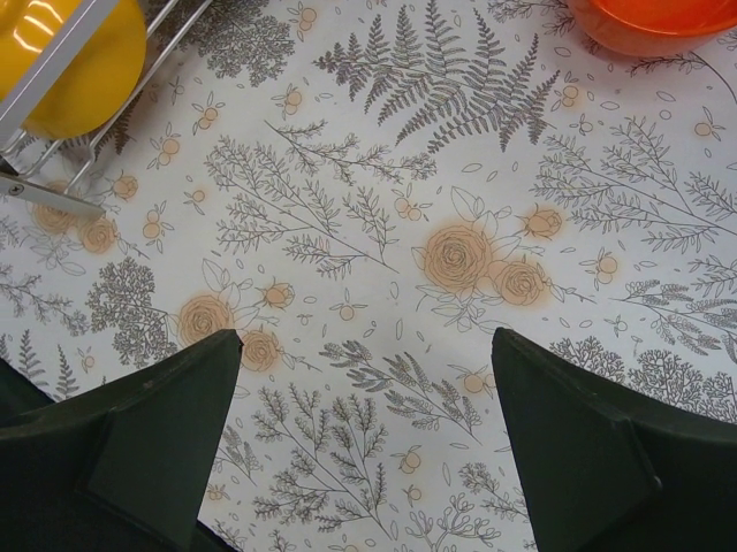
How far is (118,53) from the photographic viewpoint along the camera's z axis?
25.5 centimetres

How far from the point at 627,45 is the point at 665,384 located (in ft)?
0.62

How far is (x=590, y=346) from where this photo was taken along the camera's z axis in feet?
0.87

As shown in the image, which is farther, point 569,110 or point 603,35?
point 569,110

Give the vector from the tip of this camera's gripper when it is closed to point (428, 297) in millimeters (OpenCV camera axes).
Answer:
(39, -9, 132)

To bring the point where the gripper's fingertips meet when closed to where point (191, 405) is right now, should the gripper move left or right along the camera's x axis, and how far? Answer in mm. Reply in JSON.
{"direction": "left", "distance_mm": 41}

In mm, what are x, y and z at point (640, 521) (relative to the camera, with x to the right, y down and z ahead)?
(42, 37, 69)

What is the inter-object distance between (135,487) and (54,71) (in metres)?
0.24

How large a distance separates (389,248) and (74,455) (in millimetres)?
233

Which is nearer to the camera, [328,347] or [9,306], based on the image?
[328,347]

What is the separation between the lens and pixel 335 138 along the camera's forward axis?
29.8cm

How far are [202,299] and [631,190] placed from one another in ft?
0.92

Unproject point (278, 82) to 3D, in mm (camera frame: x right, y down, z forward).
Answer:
(-62, -136, 308)

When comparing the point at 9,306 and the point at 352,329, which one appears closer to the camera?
the point at 352,329

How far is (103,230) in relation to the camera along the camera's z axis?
0.32m

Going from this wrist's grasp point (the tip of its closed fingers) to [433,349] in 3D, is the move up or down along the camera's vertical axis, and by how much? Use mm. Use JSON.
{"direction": "down", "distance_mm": 23}

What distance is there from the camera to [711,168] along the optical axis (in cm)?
26.1

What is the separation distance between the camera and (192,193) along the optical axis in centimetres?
31.1

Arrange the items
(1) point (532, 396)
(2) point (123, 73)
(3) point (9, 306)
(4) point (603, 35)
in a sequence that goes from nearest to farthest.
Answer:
(1) point (532, 396), (4) point (603, 35), (2) point (123, 73), (3) point (9, 306)

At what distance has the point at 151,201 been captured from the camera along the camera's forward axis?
31.6cm

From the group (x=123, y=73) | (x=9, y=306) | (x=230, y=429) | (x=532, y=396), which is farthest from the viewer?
(x=9, y=306)

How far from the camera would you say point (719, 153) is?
0.26m

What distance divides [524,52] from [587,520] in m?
0.28

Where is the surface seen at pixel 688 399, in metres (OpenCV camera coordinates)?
(0.181, 0.067, 0.254)

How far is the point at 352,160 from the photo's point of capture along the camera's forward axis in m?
0.29

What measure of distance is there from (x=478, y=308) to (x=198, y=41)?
26.9cm

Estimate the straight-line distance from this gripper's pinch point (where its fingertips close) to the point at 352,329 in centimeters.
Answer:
13.8
